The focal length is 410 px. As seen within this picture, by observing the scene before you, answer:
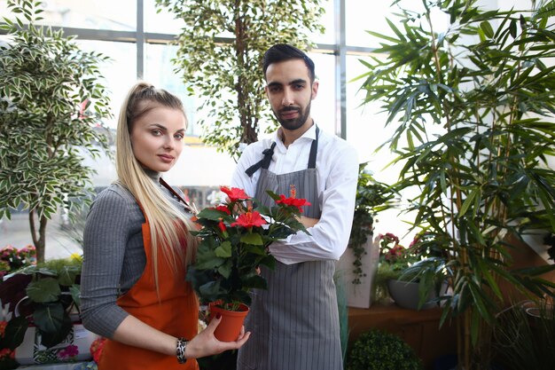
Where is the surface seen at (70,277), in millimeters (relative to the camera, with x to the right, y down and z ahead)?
(-1108, 493, 2201)

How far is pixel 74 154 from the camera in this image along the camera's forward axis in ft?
9.73

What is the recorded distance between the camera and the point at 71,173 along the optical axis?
287 cm

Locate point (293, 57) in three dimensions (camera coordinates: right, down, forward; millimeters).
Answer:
(60, -495, 1596)

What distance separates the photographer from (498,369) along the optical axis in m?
2.62

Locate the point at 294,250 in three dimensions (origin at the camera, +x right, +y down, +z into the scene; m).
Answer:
(0.06, 0.22, 1.41)

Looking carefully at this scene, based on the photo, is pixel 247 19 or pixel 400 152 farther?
pixel 247 19

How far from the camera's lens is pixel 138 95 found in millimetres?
1124

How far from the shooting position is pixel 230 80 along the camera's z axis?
312 cm

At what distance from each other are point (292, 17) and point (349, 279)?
6.75 feet

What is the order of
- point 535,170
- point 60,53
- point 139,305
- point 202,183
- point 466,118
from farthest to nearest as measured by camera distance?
point 202,183 → point 60,53 → point 466,118 → point 535,170 → point 139,305

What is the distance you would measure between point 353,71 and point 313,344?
3.35 m

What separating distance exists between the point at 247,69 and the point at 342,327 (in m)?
1.99

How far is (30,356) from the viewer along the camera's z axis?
7.23 ft

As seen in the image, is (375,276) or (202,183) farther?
(202,183)

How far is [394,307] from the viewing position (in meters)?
3.03

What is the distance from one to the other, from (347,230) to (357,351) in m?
1.47

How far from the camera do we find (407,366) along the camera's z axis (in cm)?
249

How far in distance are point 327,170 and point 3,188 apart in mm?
2156

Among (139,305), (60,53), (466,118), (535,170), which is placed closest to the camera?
(139,305)

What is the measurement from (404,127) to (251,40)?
1568mm

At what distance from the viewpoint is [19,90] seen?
2.61m

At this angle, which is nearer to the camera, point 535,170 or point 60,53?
point 535,170
